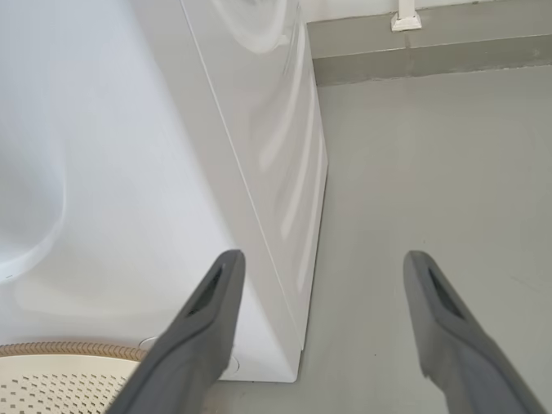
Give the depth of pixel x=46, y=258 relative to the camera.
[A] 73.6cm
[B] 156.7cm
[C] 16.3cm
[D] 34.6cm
D

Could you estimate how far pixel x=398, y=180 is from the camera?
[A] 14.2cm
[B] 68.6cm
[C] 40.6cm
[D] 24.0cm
B

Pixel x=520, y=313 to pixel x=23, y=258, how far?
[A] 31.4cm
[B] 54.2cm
B

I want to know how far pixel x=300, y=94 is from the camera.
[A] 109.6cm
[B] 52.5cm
B

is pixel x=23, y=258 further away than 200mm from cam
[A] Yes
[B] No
A

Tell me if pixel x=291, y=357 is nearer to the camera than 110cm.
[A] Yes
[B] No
A

